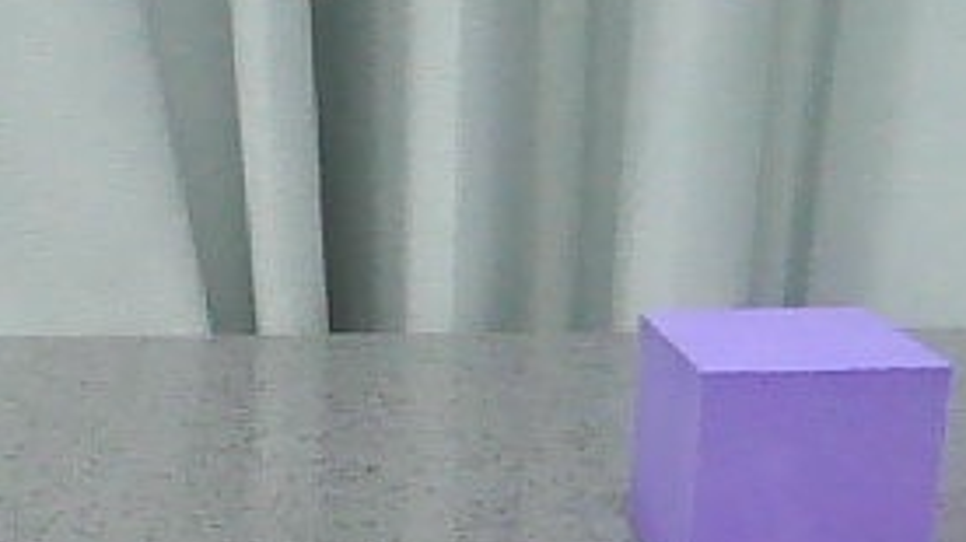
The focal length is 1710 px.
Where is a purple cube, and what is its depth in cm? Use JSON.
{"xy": [789, 424], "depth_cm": 39.9}
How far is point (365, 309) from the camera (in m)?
0.683
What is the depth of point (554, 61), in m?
0.667
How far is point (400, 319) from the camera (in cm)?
68.5
